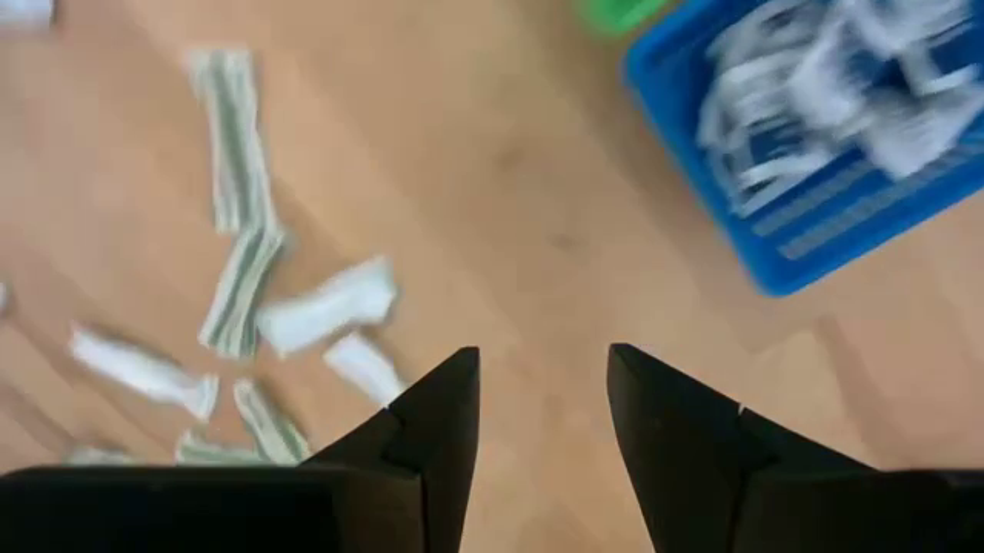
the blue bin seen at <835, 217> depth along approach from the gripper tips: 0.102 m
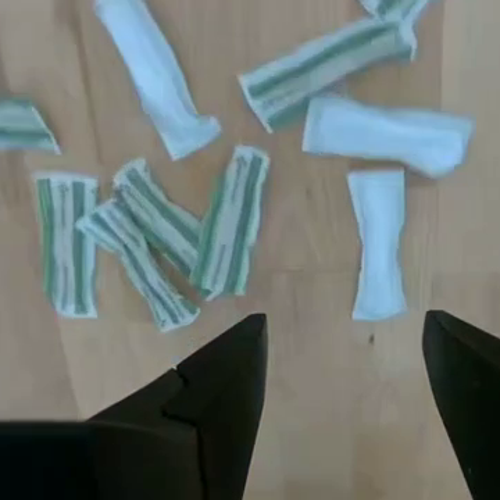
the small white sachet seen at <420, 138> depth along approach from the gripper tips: 0.148 m
